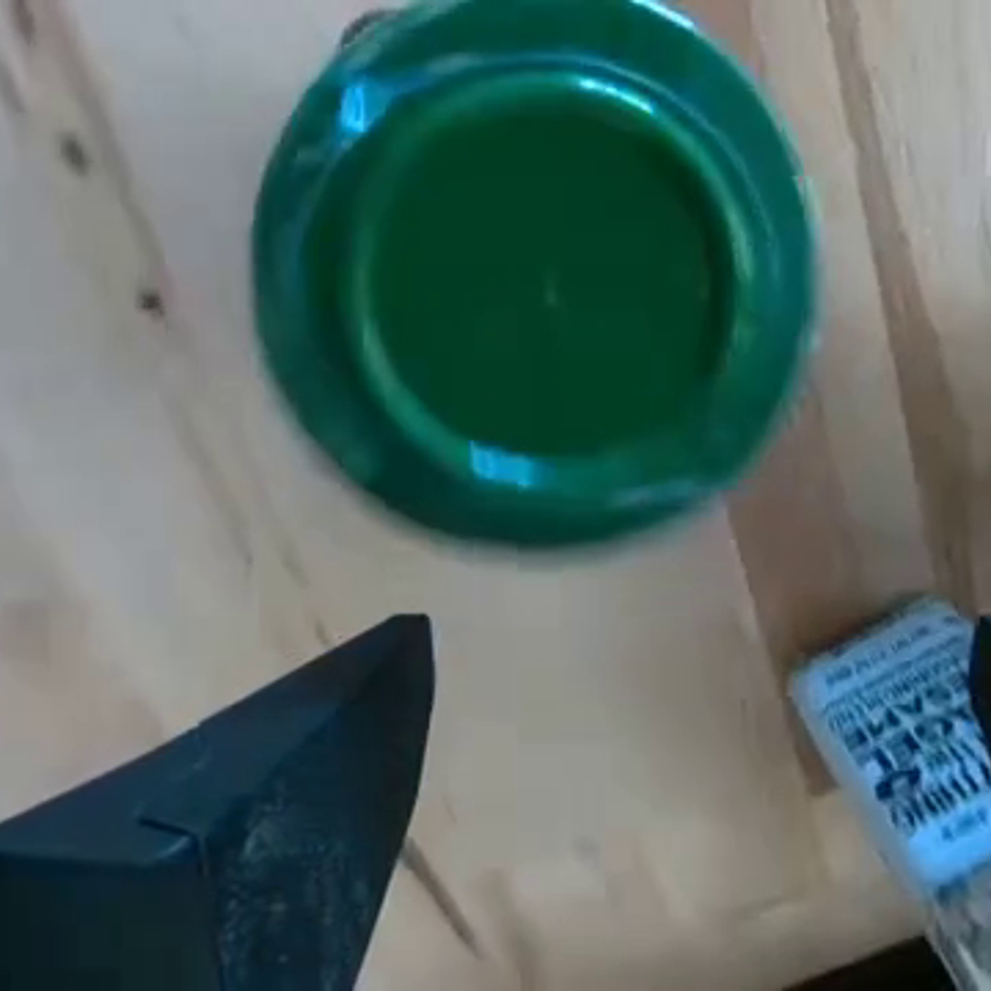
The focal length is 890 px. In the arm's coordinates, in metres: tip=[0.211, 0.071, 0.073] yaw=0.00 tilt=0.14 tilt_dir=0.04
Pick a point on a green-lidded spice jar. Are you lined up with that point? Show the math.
Green-lidded spice jar: at (535, 235)
Spot straight below the gripper: (618, 445)
Error right in the picture ≈ -0.020 m
Error up in the picture ≈ 0.050 m
Picture right, in the arm's axes = (cos(yaw), sin(yaw)) = (cos(0.00), sin(0.00)) = (1.000, 0.000)
Picture up, in the arm's axes = (-sin(yaw), cos(yaw)) = (0.000, 1.000)
Move = error right × picture right + error up × picture up = -0.020 × (1.000, 0.000) + 0.050 × (0.000, 1.000) = (-0.020, 0.050) m
Target = tip + move = (0.211, 0.071) + (-0.020, 0.050) = (0.191, 0.121) m
Length of the move = √((-0.020)² + 0.050²) = 0.054 m
Lined up (within 0.02 m)? 0.054 ≥ 0.02, so no
